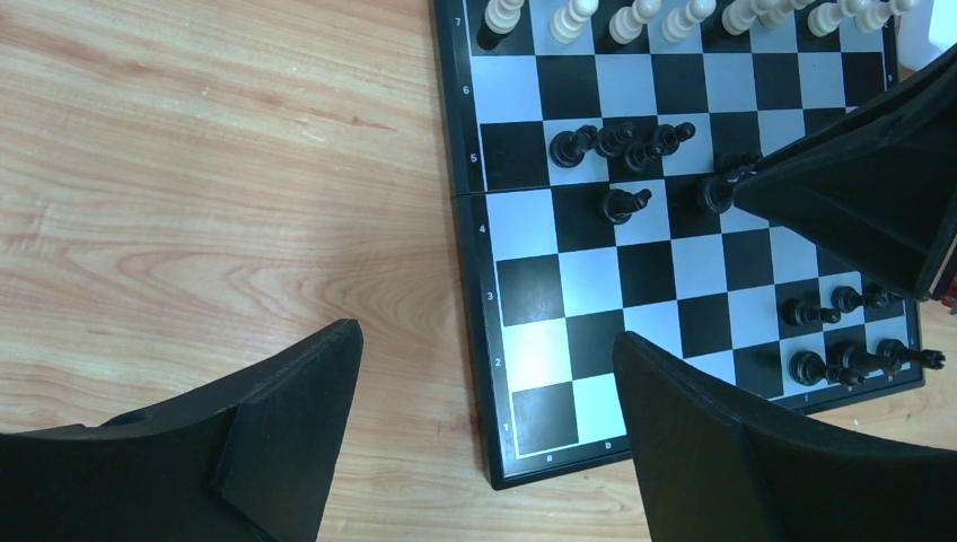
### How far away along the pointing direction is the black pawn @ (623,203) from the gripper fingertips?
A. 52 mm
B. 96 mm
B. 96 mm

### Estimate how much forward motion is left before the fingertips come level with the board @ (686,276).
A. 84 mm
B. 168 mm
A. 84 mm

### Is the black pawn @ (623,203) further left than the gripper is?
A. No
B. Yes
A. No

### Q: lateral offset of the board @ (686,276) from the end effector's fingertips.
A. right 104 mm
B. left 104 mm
A. right 104 mm

